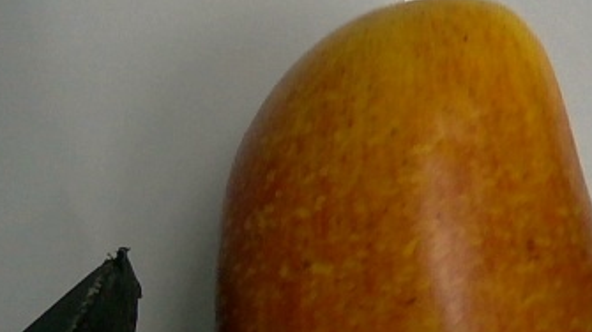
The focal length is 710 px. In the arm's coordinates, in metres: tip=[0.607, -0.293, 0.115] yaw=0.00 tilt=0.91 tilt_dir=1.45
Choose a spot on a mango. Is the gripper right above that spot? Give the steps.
Mango: pixel (439, 295)
Spot straight below the gripper: (422, 275)
Gap right in the picture ≈ -0.003 m
Gap up in the picture ≈ -0.006 m
Picture right, in the arm's axes = (cos(yaw), sin(yaw)) = (cos(0.00), sin(0.00)) = (1.000, 0.000)
Picture up, in the arm's axes = (-sin(yaw), cos(yaw)) = (0.000, 1.000)
Move = gap right × picture right + gap up × picture up = -0.003 × (1.000, 0.000) + (-0.006) × (0.000, 1.000) = (-0.003, -0.006) m
New position = tip + move = (0.607, -0.293) + (-0.003, -0.006) = (0.604, -0.299) m
Length of the move = √((-0.003)² + (-0.006)²) = 0.007 m
Lined up (within 0.02 m)? 0.007 < 0.02, so yes
